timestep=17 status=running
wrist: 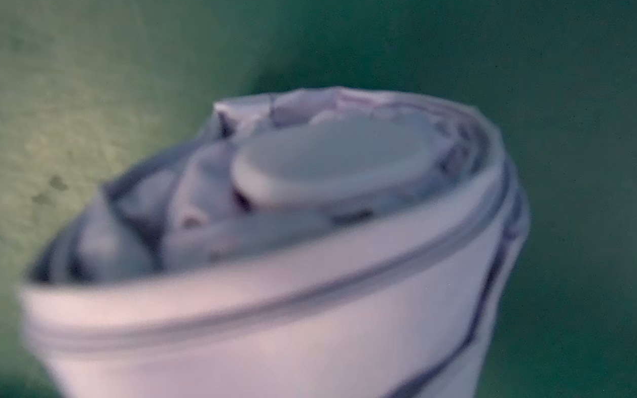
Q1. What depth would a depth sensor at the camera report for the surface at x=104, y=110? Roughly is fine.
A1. Around 65 millimeters

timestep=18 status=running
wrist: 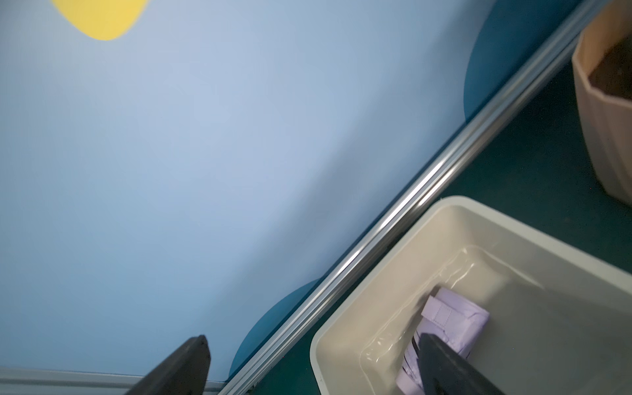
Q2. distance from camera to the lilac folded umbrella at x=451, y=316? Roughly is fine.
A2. Around 290 millimeters

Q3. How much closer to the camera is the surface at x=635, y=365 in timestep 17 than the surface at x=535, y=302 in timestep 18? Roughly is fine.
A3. 162 millimeters

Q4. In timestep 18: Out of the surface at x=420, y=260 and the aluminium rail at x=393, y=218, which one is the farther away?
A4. The aluminium rail at x=393, y=218

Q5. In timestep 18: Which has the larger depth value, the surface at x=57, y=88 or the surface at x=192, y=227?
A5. The surface at x=192, y=227

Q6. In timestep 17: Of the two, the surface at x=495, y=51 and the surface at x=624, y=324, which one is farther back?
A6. The surface at x=624, y=324

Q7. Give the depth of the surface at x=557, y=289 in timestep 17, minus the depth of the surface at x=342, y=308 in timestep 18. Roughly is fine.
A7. -199 millimeters

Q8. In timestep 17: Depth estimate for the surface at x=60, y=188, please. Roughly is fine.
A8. Around 71 millimeters

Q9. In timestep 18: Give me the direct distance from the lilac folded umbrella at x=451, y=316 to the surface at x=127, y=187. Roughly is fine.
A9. Around 419 millimeters

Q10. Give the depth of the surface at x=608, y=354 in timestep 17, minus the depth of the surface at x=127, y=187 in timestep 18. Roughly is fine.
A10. -136 millimeters

